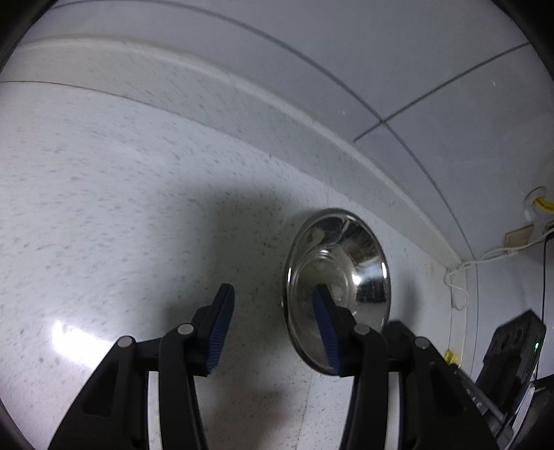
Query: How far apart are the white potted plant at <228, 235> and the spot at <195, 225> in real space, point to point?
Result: I can't answer that: there isn't a white potted plant in the photo.
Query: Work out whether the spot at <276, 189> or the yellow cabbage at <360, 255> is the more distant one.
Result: I don't see any yellow cabbage in this image.
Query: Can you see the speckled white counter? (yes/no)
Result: Yes.
